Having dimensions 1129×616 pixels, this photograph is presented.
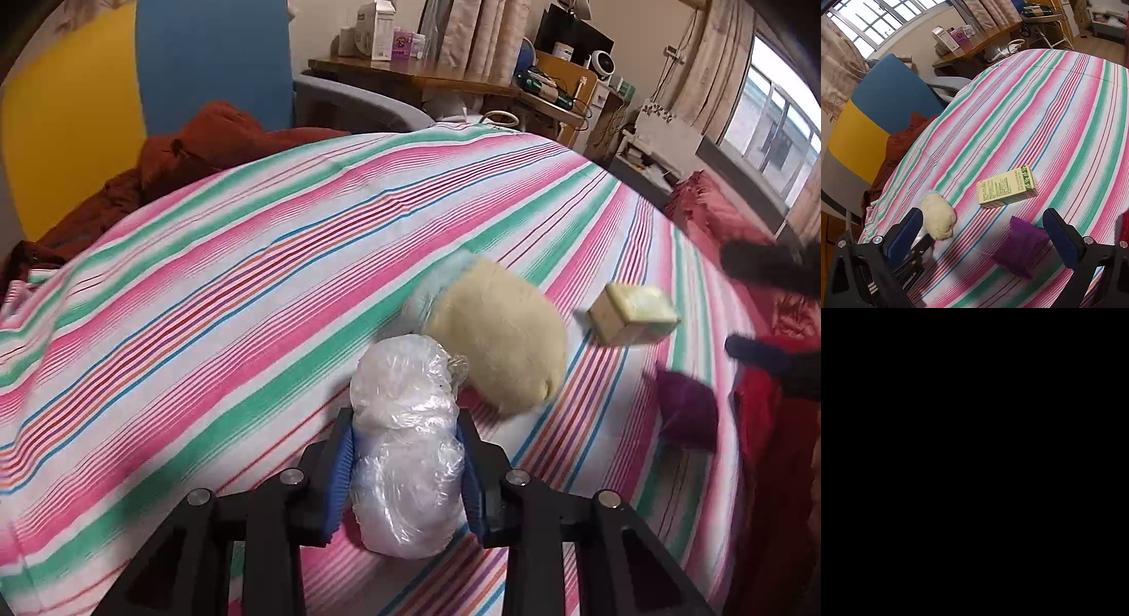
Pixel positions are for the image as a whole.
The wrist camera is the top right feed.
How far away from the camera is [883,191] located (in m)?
0.40

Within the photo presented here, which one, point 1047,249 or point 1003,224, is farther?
point 1003,224

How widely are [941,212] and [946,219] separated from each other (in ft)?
0.04

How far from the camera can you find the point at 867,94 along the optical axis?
0.66 m

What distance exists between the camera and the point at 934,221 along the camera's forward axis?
0.19 meters

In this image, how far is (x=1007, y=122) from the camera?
10.07 inches

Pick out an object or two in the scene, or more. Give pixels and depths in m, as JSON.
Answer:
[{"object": "plush", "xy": [938, 220], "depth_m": 0.188}, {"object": "sheet", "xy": [1054, 107], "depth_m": 0.217}, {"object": "purple pouch", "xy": [1020, 249], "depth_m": 0.116}]

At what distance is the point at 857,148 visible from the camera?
717 millimetres

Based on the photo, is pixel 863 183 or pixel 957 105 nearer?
pixel 957 105

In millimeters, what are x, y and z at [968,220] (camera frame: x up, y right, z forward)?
(-97, -9, 201)

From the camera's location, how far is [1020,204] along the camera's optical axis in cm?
17.3

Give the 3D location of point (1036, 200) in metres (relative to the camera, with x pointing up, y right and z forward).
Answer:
(-0.057, 0.077, 0.164)

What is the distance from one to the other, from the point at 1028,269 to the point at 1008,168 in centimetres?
14.2

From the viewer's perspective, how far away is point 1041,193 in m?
0.17

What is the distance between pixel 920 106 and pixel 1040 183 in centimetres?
84.4

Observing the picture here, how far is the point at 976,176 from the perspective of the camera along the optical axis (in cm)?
23.5

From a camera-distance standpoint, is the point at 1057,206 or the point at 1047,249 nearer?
the point at 1047,249

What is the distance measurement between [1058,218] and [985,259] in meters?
0.13
